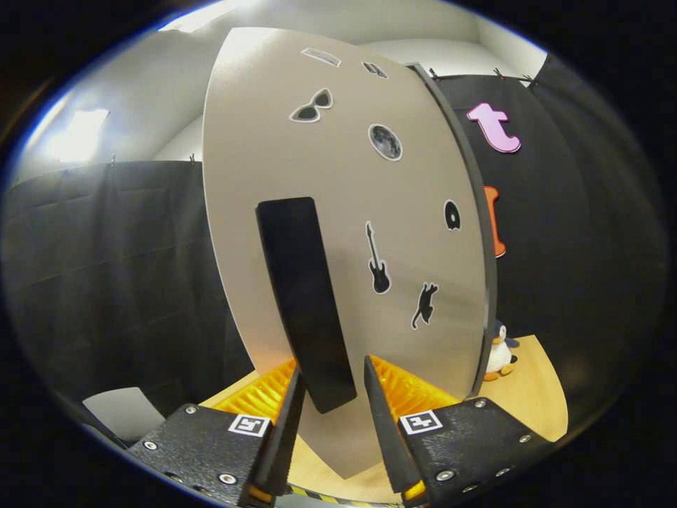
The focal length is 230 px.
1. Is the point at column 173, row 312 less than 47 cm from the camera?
no
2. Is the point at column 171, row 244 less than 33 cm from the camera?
no
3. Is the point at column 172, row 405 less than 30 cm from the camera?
no
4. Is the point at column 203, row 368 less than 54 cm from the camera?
no
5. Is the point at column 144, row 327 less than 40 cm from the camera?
no
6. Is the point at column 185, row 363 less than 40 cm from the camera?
no
